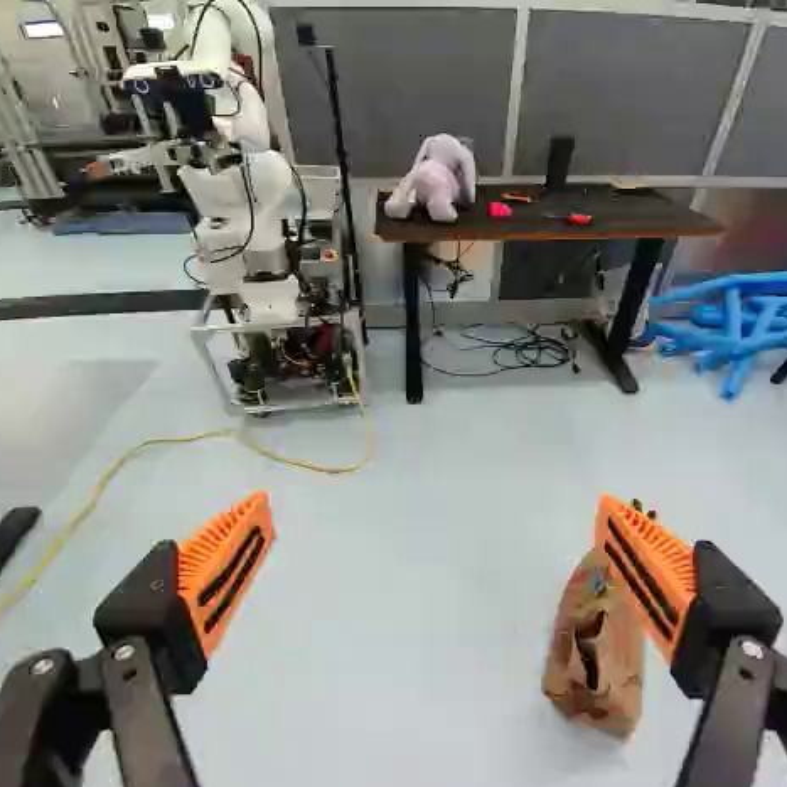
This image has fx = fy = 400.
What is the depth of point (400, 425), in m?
1.512
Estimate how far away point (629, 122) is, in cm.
152.8
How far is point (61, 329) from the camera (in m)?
2.087
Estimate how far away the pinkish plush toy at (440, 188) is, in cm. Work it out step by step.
Actual size ≈ 19.5 cm
Edges: (411, 170), (464, 203)
Apparent size = √((464 − 411)² + (203 − 170)²) = 62 px
Distance from the camera = focal length × actual size ÷ apparent size = 400 × 19.5 ÷ 62 = 125.8 cm
